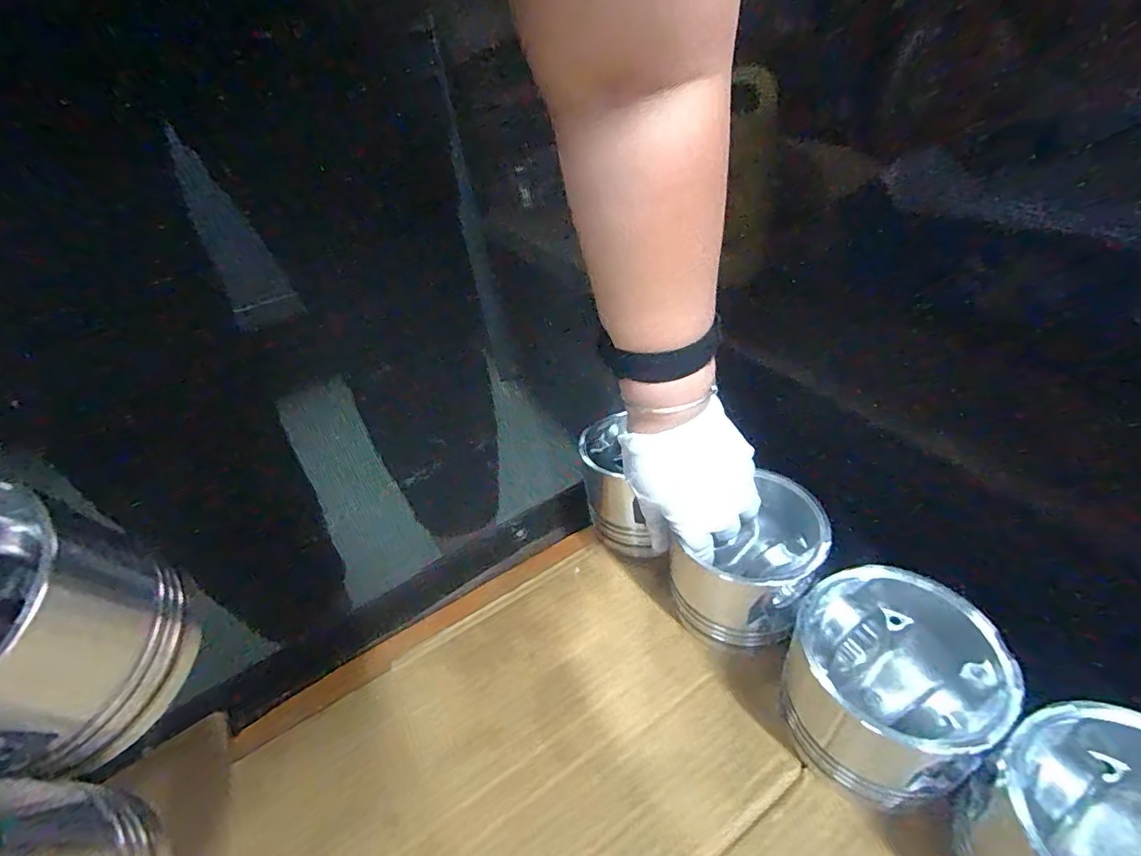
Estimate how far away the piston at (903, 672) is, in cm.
34.1
